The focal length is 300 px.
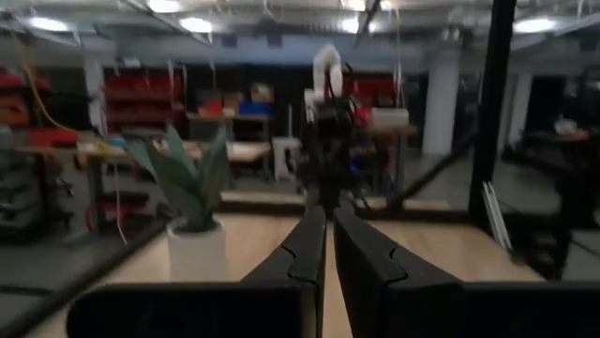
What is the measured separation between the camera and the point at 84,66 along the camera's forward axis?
4.758 metres

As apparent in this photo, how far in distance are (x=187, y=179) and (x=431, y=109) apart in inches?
209.35

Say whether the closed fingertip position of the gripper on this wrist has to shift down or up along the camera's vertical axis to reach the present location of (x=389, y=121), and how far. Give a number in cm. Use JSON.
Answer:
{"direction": "up", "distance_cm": 43.8}

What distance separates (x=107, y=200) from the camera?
268.7 centimetres

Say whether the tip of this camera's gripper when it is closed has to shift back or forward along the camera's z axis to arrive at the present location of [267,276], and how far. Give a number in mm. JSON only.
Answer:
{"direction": "back", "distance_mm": 49}

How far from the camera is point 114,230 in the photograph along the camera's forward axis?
107.79 inches

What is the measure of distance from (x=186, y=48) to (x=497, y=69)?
16.757 ft

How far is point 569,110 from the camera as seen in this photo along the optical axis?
4.588m

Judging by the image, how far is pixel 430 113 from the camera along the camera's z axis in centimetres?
510.8

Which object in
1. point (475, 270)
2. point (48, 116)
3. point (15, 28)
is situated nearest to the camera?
point (475, 270)

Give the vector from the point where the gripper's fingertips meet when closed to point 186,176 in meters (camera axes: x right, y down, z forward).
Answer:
(-0.183, -0.013, 0.342)

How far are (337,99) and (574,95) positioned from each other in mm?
5720

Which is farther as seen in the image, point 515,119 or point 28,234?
point 515,119

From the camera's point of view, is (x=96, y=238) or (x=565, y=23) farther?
(x=565, y=23)

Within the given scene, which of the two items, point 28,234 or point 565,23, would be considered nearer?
point 28,234

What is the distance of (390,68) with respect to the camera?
5.042 metres

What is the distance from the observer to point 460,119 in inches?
201.96

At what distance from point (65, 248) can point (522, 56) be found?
6488 millimetres

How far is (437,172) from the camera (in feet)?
2.376

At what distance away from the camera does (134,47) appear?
15.806 feet

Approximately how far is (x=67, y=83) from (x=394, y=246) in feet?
20.006

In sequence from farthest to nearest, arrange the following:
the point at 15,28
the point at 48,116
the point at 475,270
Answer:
the point at 15,28 > the point at 48,116 > the point at 475,270

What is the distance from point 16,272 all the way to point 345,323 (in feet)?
8.828

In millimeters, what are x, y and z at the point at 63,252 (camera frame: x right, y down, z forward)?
(-1894, 633, 2381)

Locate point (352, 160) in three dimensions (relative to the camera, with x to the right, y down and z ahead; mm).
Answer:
(100, -24, 599)

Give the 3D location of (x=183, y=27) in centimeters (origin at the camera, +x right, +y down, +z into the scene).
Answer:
(-190.0, -231.0, 482.4)

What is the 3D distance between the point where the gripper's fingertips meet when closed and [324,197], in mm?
648
